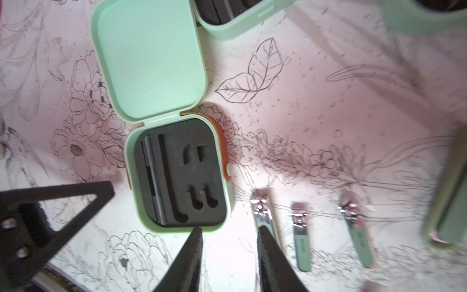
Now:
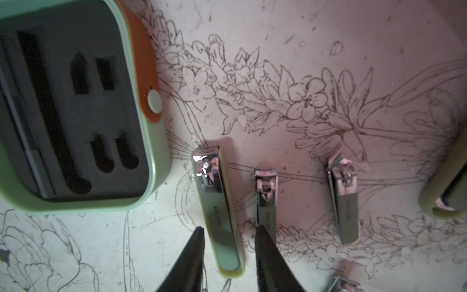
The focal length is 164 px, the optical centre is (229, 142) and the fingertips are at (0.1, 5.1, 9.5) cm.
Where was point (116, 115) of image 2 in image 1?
[204, 175]
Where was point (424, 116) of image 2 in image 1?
[408, 173]
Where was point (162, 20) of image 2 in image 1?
[230, 122]
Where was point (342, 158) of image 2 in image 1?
[351, 202]
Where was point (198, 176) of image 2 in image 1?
[255, 213]
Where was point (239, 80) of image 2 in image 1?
[277, 153]
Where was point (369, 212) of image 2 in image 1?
[381, 242]
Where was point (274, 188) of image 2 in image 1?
[305, 222]
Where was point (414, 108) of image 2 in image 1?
[399, 168]
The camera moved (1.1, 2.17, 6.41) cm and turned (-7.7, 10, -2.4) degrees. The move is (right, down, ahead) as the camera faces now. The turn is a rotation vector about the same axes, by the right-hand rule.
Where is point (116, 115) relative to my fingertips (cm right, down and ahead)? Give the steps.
Match in image 1: (204, 175)
Lens distortion: small
With the camera's turn undone = (204, 175) rotated by (7.7, -10, 2.4) degrees = (173, 152)
Disparity in x = 173 - 116 = 57 px
Pixels from centre = 173 - 229 = -56 px
Depth = (focal length · move right - pixels from centre · move ahead) / disparity = (164 · 1.1 - (-56) · 6.41) / 57 = (180.4 - (-358.96)) / 57 = 539.36 / 57 = 9.5 cm
Right of the camera = (x - centre x) · depth / focal length = (116 - 229) · 9.5 / 164 = -6.5 cm
Down from the camera = (y - centre y) · depth / focal length = (115 - 142) · 9.5 / 164 = -1.6 cm
Offset = (right, down, depth) - fingertips = (-6.5, -1.6, 9.5) - (0.1, 5.1, 9.5) = (-6.6, -6.7, 0.0) cm
Is that point where the fingertips would close? no
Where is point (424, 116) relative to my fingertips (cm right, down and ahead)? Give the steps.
Match in image 1: (408, 173)
Lens distortion: small
With the camera's turn undone = (408, 173) rotated by (7.7, -10, 2.4) degrees = (352, 153)
Disparity in x = 352 - 424 = -72 px
Pixels from centre = 352 - 229 = 123 px
Depth = (focal length · move right - pixels from centre · move ahead) / disparity = (164 · 1.1 - 123 · 6.41) / (-72) = (180.4 - 788.43) / (-72) = -608.03 / (-72) = 8.4 cm
Right of the camera = (x - centre x) · depth / focal length = (424 - 229) · 8.4 / 164 = 10.0 cm
Down from the camera = (y - centre y) · depth / focal length = (116 - 142) · 8.4 / 164 = -1.3 cm
Offset = (right, down, depth) - fingertips = (10.0, -1.3, 8.4) - (0.1, 5.1, 9.5) = (9.9, -6.4, -1.1) cm
Is that point where the fingertips would close? no
